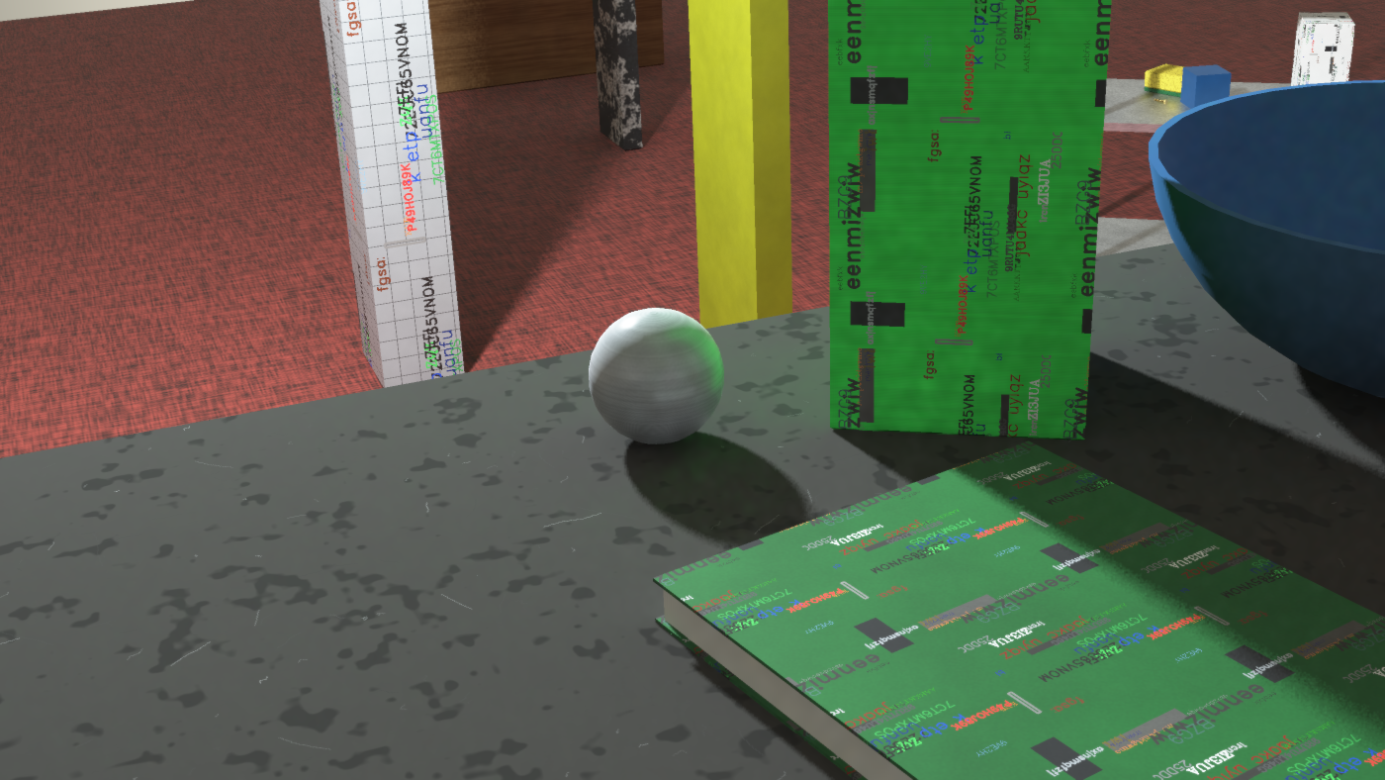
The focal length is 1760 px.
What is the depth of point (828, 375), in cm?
56.0
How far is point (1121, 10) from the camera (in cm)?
415.9
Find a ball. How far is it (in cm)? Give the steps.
Location: (656, 375)
Edges: (656, 308), (656, 443)
Span in the image = 443 - 308 = 135 px
Real span ≈ 3.9 cm
Distance = focal length · real span / span in the image = 1760 · 3.9 / 135 = 50.8 cm
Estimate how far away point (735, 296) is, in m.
2.041
